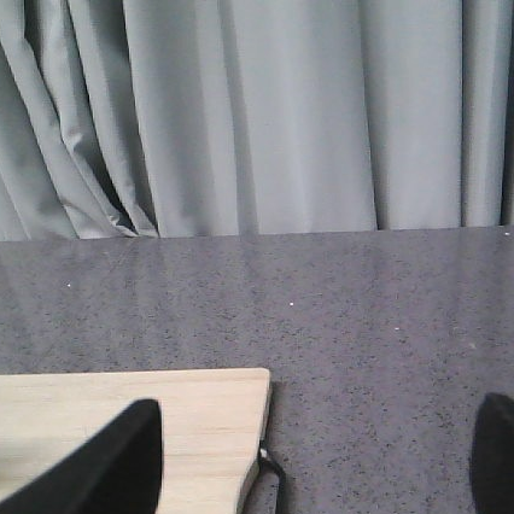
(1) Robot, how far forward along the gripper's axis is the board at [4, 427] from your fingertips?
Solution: 27.9 cm
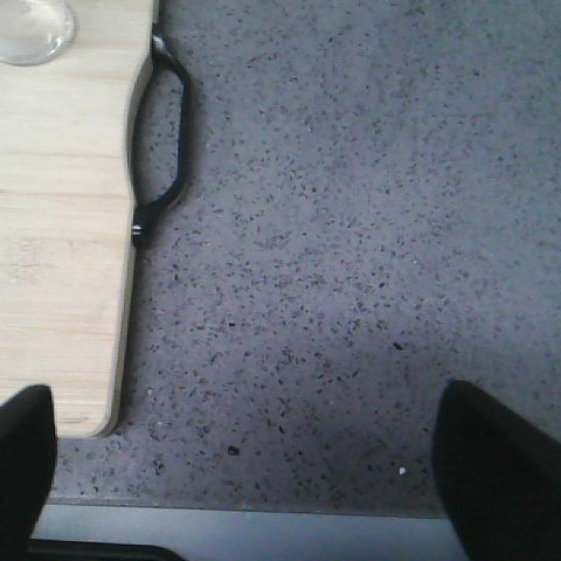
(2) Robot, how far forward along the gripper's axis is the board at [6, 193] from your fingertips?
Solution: 14.7 cm
